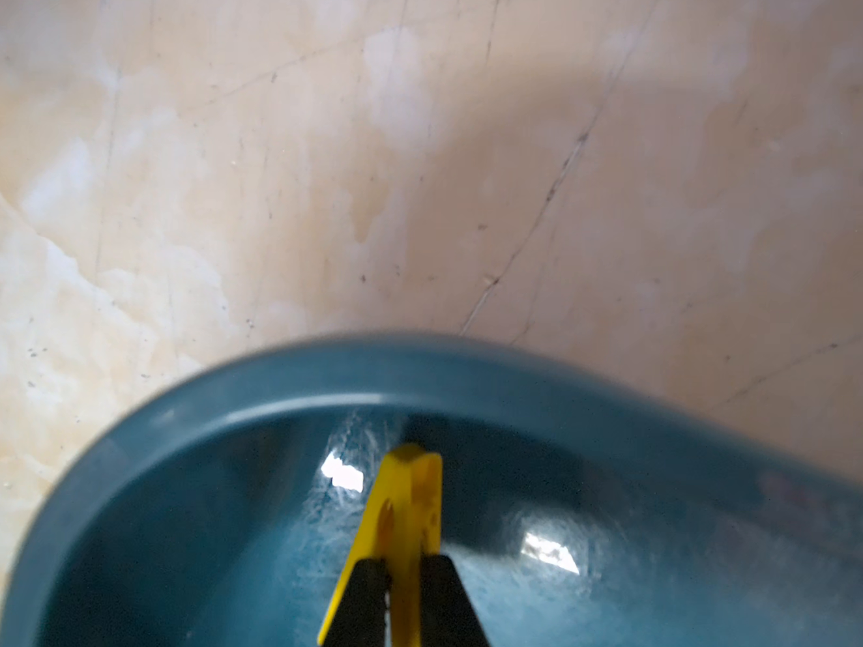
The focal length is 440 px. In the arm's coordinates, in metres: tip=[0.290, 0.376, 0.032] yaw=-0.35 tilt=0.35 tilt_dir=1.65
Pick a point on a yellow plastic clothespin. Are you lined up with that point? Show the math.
Yellow plastic clothespin: at (401, 524)
Where the gripper would land: (399, 593)
Gap right in the picture ≈ 0.001 m
Gap up in the picture ≈ 0.017 m
Picture right, in the arm's axes = (cos(yaw), sin(yaw)) = (cos(-0.35), sin(-0.35)) = (0.939, -0.343)
Picture up, in the arm's axes = (-sin(yaw), cos(yaw)) = (0.343, 0.939)
Move = gap right × picture right + gap up × picture up = 0.001 × (0.939, -0.343) + 0.017 × (0.343, 0.939) = (0.007, 0.016) m
Goal = tip + move = (0.290, 0.376) + (0.007, 0.016) = (0.297, 0.392) m
Distance to move = √(0.007² + 0.016²) = 0.017 m
Lined up (within 0.02 m)? 0.017 < 0.02, so yes
